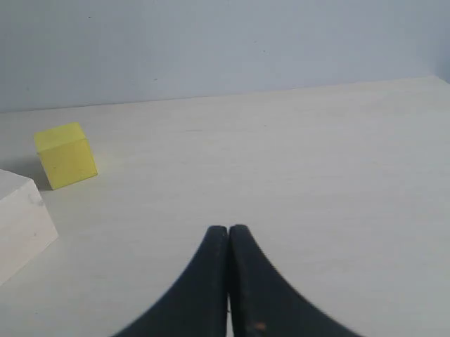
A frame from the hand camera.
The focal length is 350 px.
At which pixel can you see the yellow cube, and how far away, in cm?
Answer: (x=66, y=155), 45.3 centimetres
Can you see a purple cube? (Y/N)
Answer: N
